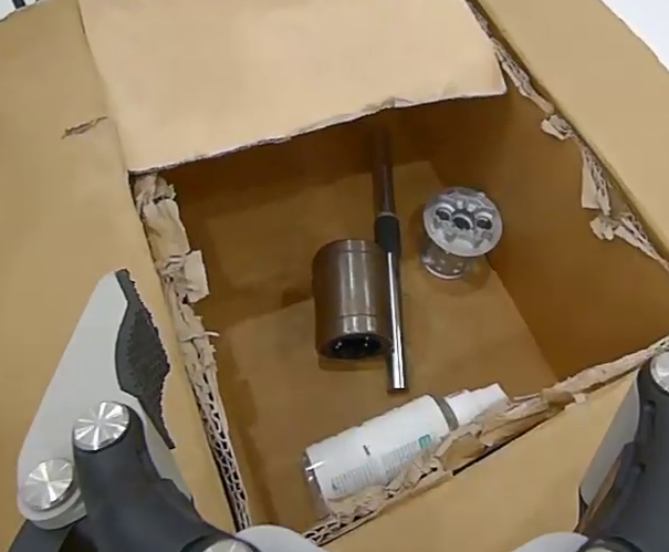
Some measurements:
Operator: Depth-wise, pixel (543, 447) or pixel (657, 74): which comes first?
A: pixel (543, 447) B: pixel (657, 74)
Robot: A
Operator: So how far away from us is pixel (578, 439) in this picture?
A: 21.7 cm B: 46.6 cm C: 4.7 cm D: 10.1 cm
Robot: A
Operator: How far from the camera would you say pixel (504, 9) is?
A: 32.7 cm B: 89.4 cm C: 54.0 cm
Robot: A
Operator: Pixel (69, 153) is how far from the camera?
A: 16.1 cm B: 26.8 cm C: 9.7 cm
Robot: B
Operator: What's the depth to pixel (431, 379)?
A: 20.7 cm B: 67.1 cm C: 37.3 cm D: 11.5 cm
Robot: C
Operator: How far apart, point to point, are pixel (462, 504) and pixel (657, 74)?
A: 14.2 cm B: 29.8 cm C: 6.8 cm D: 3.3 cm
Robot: B
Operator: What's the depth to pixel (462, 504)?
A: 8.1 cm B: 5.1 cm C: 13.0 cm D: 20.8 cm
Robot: D
